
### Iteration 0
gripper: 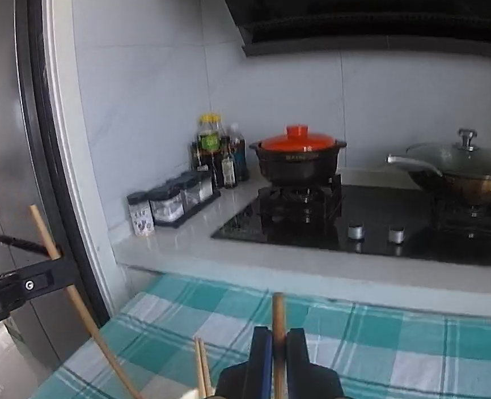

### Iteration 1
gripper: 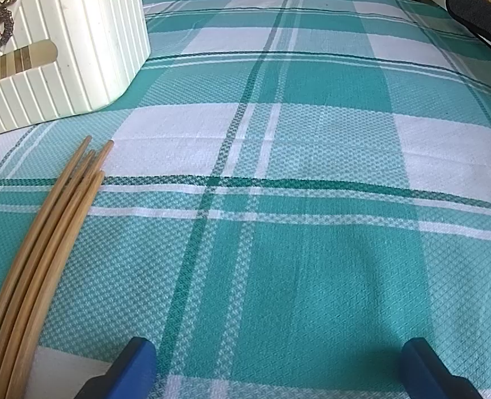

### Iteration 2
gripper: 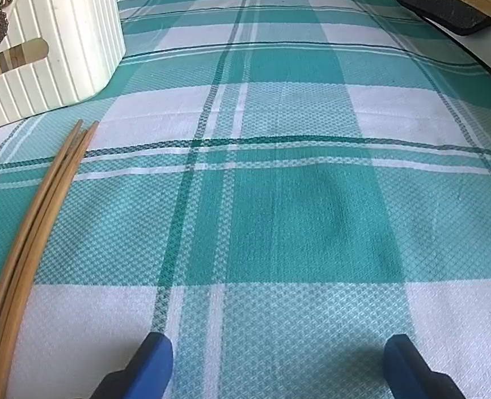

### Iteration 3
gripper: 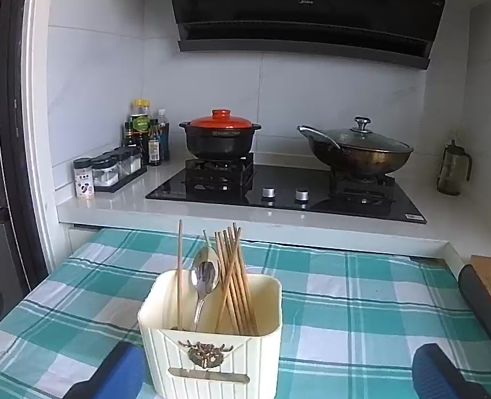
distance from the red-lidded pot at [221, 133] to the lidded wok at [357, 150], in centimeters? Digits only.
38.0
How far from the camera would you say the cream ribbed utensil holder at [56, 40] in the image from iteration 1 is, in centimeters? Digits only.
19.5
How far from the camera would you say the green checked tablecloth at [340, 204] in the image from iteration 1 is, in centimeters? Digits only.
15.5
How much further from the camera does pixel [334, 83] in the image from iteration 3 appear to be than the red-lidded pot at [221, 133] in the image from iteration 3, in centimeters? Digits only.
21.6
